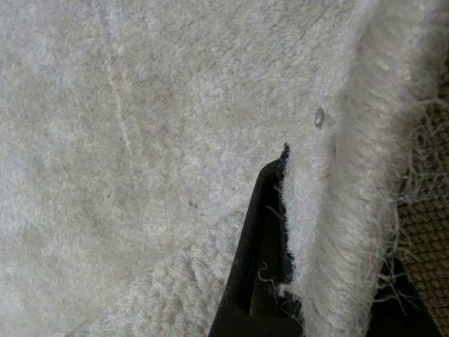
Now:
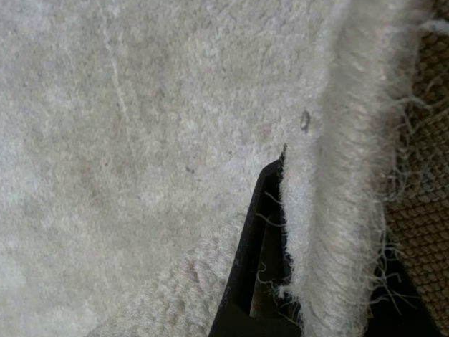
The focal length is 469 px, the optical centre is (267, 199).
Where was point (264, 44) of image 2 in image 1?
[268, 86]
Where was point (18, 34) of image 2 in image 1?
[22, 67]
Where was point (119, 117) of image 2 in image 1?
[122, 150]
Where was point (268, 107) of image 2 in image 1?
[272, 146]
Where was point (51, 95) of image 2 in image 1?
[54, 126]
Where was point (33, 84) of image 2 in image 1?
[35, 115]
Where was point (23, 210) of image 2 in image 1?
[23, 237]
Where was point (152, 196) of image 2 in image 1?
[154, 228]
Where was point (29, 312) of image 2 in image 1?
out of view
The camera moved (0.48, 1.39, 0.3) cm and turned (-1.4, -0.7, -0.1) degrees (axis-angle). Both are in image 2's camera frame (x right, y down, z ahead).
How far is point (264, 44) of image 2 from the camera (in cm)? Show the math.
Match in image 1: (268, 86)
Lens distortion: small
Without the rotation = (268, 86) rotated by (1.4, 0.7, 0.1) degrees = (274, 74)
Shift in y = 74 - 44 = 30 px
Pixels from centre = 74 - 199 = -125 px
Depth = (focal length * move down - pixels from centre * move ahead) / shift = (469 * 1.39 - (-125) * 0.3) / 30 = (651.91 - (-37.5)) / 30 = 689.41 / 30 = 23.0 cm
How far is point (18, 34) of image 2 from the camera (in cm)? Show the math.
Match in image 1: (22, 67)
Lens distortion: small
Without the rotation = (22, 67) rotated by (1.4, 0.7, 0.1) degrees = (28, 55)
Shift in y = 55 - 34 = 21 px
Pixels from centre = 55 - 199 = -144 px
Depth = (focal length * move down - pixels from centre * move ahead) / shift = (469 * 1.39 - (-144) * 0.3) / 21 = (651.91 - (-43.2)) / 21 = 695.11 / 21 = 33.1 cm
